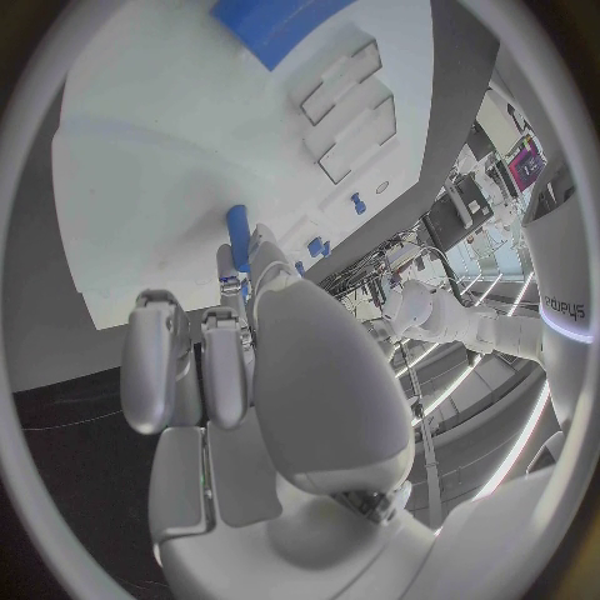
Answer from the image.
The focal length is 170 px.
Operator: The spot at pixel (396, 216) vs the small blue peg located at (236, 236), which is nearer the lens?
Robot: The small blue peg located at (236, 236) is closest.
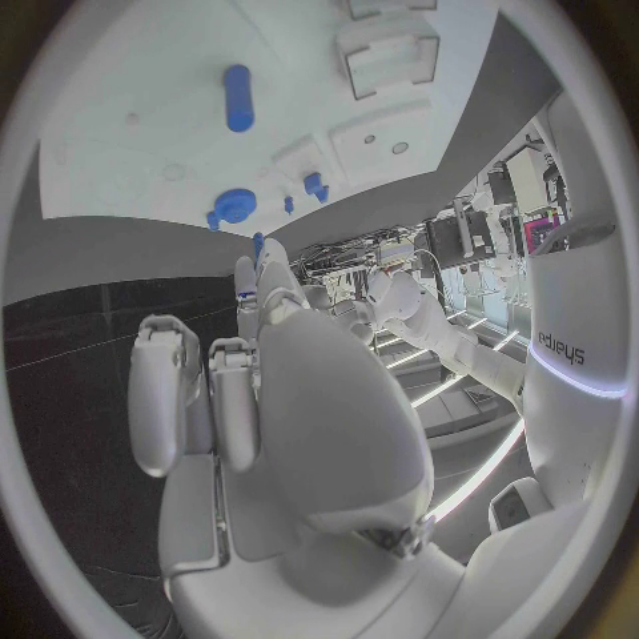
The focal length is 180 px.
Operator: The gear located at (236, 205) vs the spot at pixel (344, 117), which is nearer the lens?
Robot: The spot at pixel (344, 117) is closest.
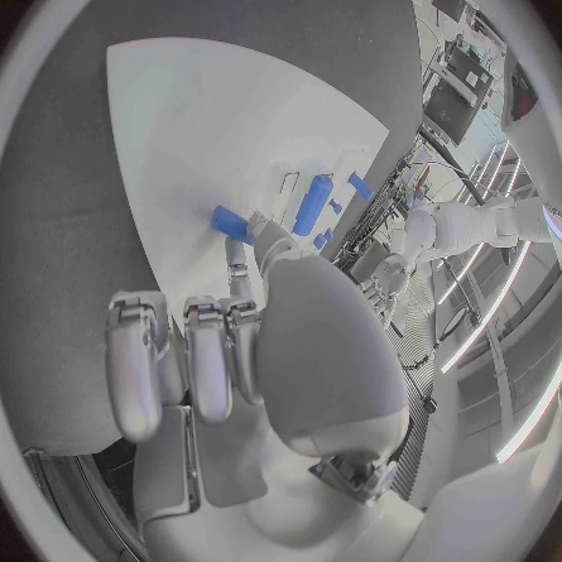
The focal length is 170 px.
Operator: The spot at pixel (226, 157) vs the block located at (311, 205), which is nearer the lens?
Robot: The spot at pixel (226, 157) is closest.
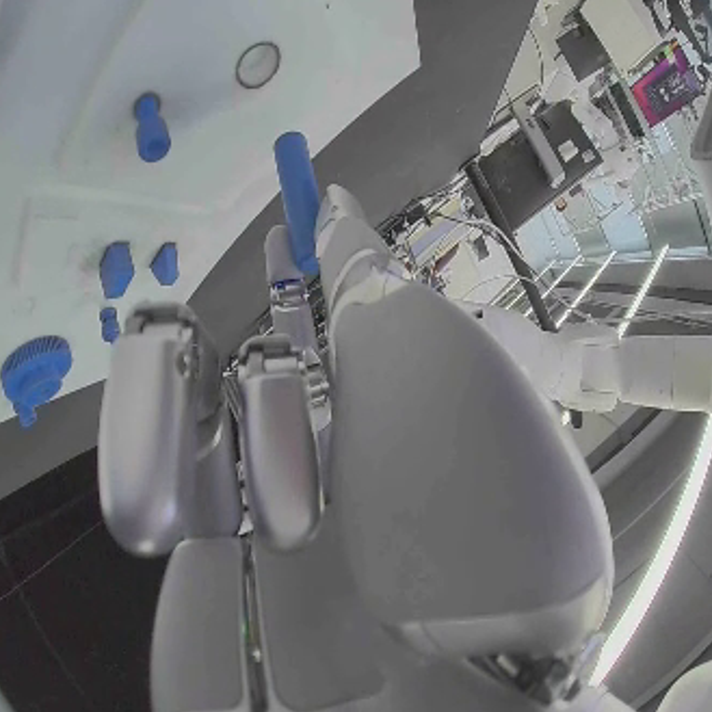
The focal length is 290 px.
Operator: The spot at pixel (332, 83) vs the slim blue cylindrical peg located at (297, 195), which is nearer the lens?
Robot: The slim blue cylindrical peg located at (297, 195) is closest.
